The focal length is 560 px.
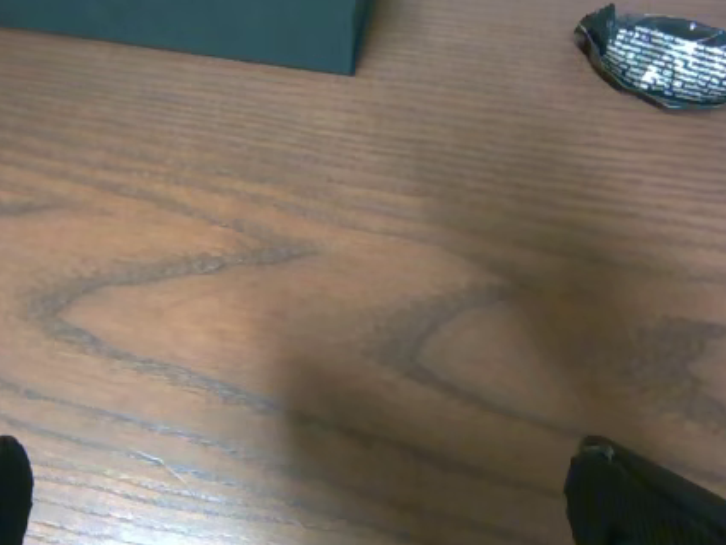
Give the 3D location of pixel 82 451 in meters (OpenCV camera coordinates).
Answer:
(-0.100, 0.065, 0.187)

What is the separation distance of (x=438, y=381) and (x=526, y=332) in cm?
3.9

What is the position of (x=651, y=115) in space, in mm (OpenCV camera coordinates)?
(124, -68, 256)

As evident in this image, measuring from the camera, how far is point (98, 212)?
22.4 centimetres

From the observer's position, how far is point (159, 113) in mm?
244

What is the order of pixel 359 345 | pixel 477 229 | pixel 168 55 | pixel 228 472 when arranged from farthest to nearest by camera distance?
pixel 168 55 > pixel 477 229 > pixel 359 345 > pixel 228 472

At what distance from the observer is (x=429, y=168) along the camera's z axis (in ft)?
0.789

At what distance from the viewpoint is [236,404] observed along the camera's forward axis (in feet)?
0.649

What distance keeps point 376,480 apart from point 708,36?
0.220m

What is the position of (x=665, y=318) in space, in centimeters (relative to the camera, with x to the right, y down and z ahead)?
(11.2, 1.7, 22.0)

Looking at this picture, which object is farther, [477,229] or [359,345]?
[477,229]

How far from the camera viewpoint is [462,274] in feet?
0.730

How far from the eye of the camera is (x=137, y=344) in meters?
0.204

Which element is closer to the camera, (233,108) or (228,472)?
(228,472)

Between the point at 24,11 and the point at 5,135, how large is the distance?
0.061 meters

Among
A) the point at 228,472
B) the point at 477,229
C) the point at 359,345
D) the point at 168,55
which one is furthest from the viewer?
the point at 168,55

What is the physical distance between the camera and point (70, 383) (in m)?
0.196

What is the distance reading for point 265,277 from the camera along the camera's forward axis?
217 mm

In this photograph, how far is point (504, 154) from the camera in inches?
9.65

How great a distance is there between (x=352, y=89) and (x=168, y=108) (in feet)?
0.278

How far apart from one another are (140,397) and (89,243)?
0.229ft

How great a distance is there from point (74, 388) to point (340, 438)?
0.101 metres

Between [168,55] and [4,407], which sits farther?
[168,55]
